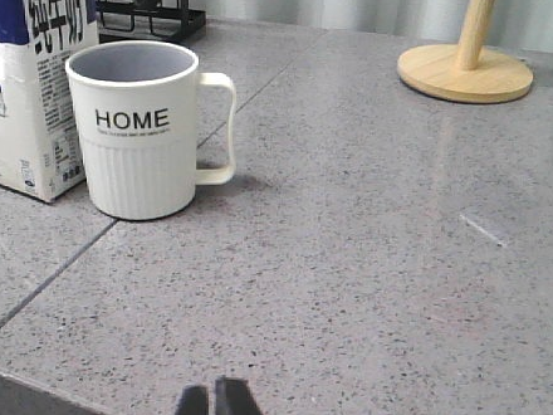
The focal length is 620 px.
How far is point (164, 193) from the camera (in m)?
0.406
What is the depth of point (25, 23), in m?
0.361
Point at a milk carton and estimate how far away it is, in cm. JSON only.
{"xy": [13, 25], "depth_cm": 35.9}
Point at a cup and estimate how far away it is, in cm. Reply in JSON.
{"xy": [133, 88], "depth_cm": 35.6}
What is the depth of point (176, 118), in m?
0.379
